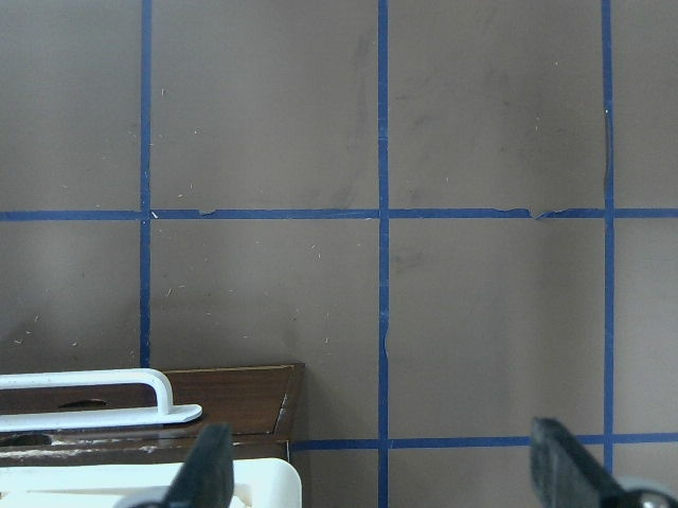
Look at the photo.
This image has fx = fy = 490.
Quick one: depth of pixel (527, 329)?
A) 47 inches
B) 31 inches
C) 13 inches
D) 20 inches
D
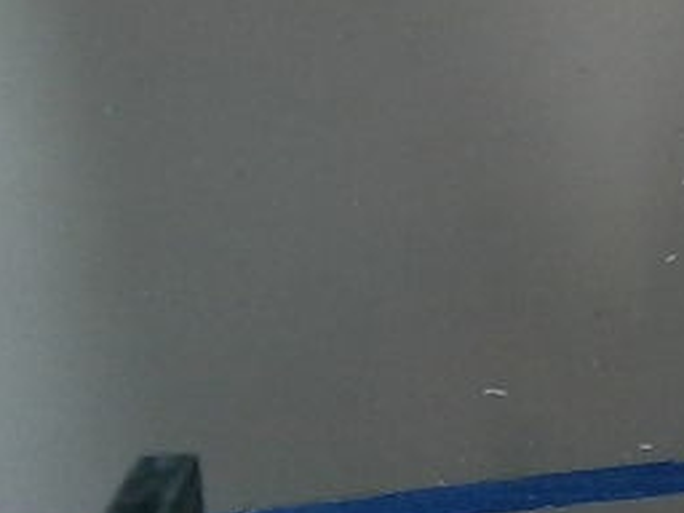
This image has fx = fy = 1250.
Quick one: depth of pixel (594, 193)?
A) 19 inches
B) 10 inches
B
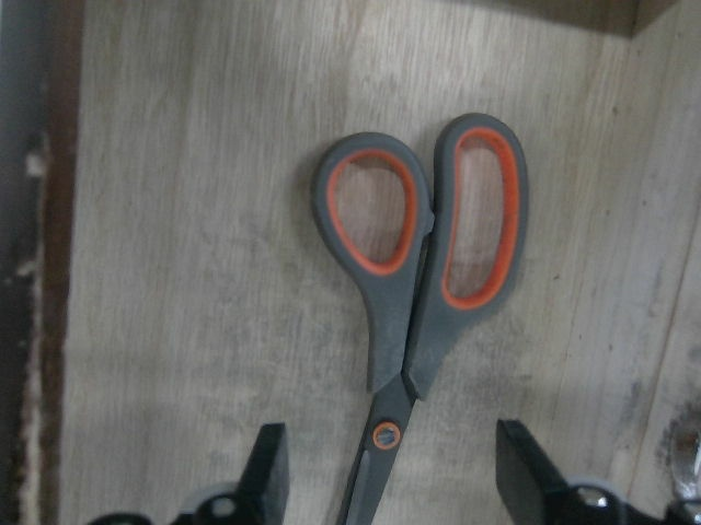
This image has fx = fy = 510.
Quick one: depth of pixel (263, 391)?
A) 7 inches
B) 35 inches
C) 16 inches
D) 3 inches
A
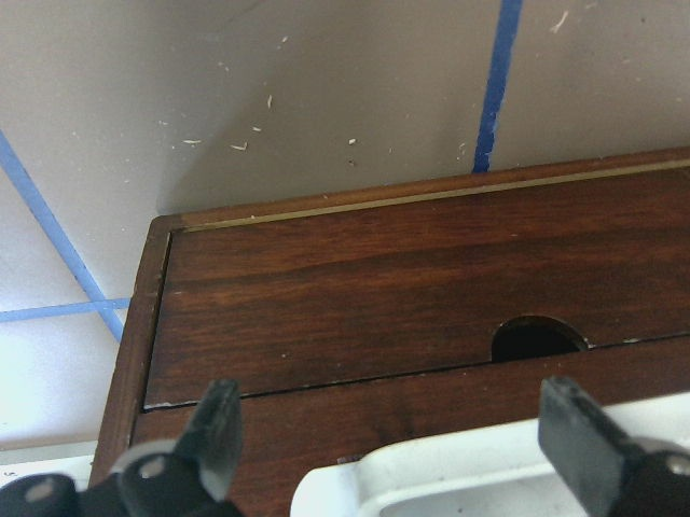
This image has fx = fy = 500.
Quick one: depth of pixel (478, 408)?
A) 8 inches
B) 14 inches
A
